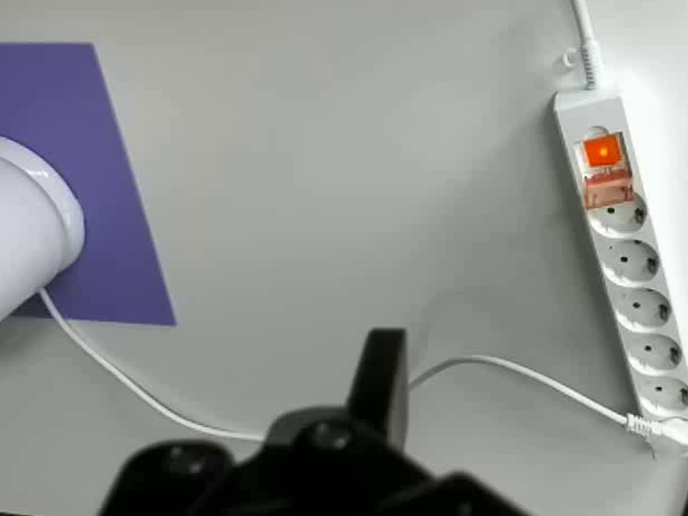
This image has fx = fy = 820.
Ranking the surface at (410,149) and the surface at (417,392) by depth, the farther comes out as the surface at (417,392).
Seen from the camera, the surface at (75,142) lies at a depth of 70.4 cm.
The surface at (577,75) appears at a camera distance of 54.1 cm.
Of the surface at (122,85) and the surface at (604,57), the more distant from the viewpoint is the surface at (122,85).
